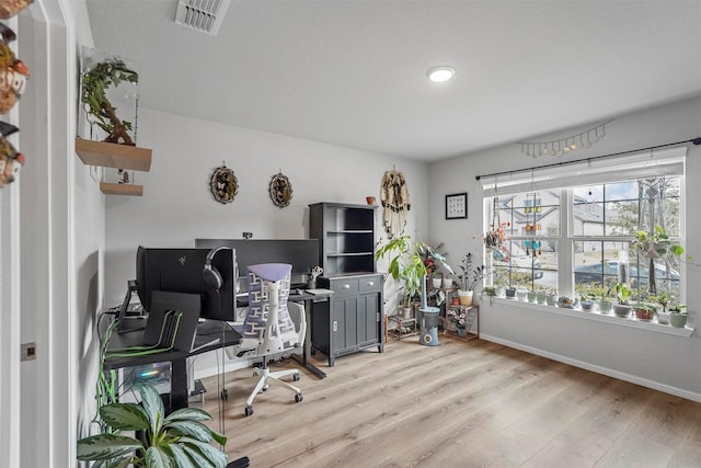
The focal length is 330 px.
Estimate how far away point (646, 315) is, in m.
2.92
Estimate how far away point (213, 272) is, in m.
1.51
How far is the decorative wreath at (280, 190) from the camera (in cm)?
357.8
